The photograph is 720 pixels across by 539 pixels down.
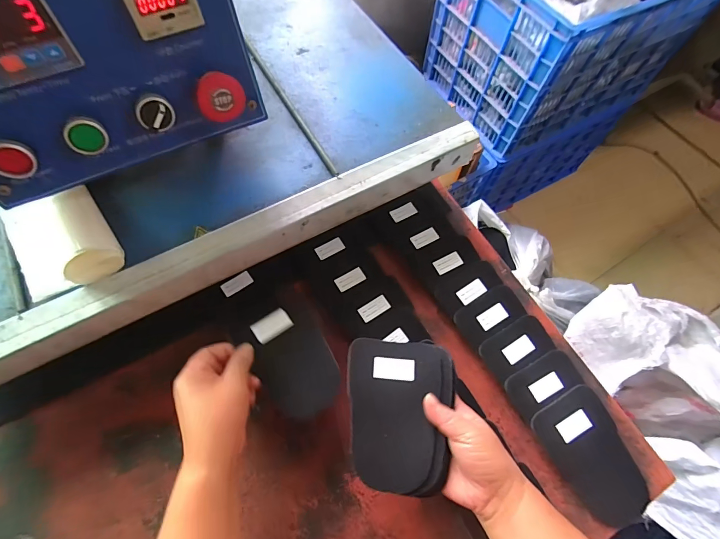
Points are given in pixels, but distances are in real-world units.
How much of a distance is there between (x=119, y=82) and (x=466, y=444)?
42.1 centimetres

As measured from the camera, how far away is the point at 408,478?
0.337m

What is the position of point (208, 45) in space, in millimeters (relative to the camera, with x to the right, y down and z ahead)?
(-124, -183, 295)

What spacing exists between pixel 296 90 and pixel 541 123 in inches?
34.18

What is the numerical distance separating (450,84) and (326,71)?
31.26 inches

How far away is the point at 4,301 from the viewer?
1.161 feet

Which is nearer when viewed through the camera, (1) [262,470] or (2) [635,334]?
(1) [262,470]

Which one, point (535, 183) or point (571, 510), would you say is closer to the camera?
point (571, 510)

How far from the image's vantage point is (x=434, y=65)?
1.175 meters

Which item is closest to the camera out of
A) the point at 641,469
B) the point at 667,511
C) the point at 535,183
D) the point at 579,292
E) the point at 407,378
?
the point at 407,378

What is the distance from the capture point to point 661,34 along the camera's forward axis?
942 mm

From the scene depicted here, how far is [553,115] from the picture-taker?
1062 millimetres

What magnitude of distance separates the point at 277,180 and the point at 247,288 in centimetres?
15.7

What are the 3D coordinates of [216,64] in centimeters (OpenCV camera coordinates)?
(-12.2, -17.4, 30.7)

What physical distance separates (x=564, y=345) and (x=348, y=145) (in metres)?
0.379

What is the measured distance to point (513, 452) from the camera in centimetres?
42.6

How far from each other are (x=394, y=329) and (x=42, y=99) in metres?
0.398

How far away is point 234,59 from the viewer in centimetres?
31.2

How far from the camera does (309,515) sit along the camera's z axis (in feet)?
1.288

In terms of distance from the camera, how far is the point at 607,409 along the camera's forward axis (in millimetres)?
437

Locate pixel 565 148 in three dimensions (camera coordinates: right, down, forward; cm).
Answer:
(76.5, -45.1, 134.9)

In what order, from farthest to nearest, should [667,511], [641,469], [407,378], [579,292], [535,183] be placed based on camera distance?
[535,183] → [579,292] → [667,511] → [641,469] → [407,378]

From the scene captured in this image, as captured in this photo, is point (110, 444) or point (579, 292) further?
point (579, 292)
